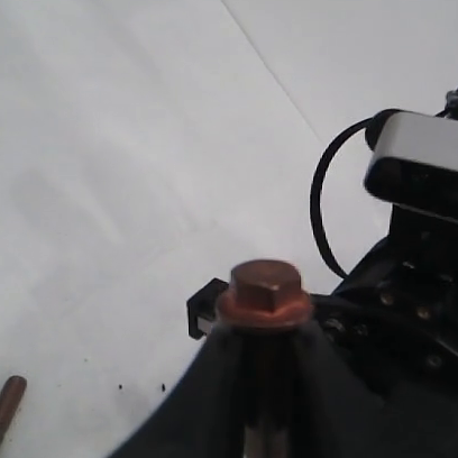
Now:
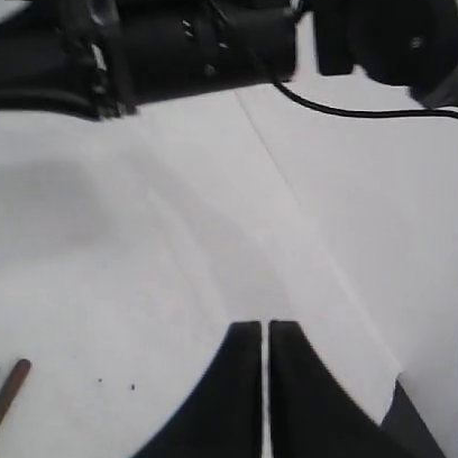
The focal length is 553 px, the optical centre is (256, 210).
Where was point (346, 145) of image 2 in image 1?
[374, 71]
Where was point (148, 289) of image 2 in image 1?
[167, 263]
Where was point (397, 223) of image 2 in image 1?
hidden
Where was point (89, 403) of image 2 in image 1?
[108, 419]
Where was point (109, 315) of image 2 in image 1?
[122, 302]
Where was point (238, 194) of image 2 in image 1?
[257, 141]
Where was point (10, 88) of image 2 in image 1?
moved
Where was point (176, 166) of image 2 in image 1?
[182, 113]
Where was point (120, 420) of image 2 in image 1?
hidden
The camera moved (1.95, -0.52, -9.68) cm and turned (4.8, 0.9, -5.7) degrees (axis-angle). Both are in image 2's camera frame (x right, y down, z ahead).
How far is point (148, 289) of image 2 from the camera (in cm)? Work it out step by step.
Match in image 1: (167, 263)
Lens distortion: small
With the camera's turn undone = (167, 263) rotated by (-4.8, -0.9, 5.7) degrees = (150, 301)
Shift in y = 301 - 289 = 12 px
Pixels from centre = 301 - 210 = 91 px
Depth = (focal length × move down - pixels from centre × move ahead) / shift = (553 × (-0.52) - 91 × (-9.68)) / 12 = (-287.56 - (-880.88)) / 12 = 593.32 / 12 = 49.4 cm
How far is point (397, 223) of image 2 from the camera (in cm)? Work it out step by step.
Match in image 1: hidden, so can't triangulate
Depth by eye ≈ 79.8 cm
